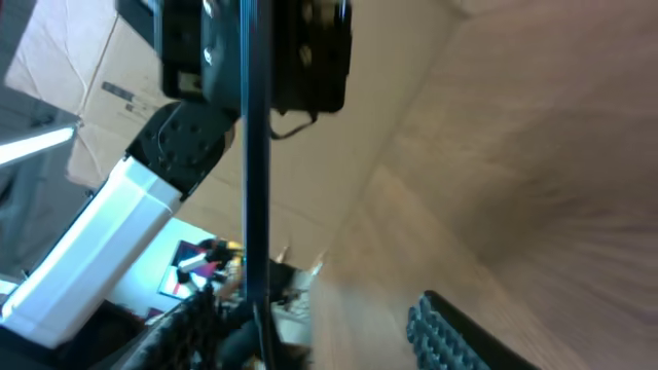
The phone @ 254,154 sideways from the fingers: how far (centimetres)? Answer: left by 2.0 centimetres
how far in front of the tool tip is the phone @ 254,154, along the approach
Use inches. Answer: 0.7 inches
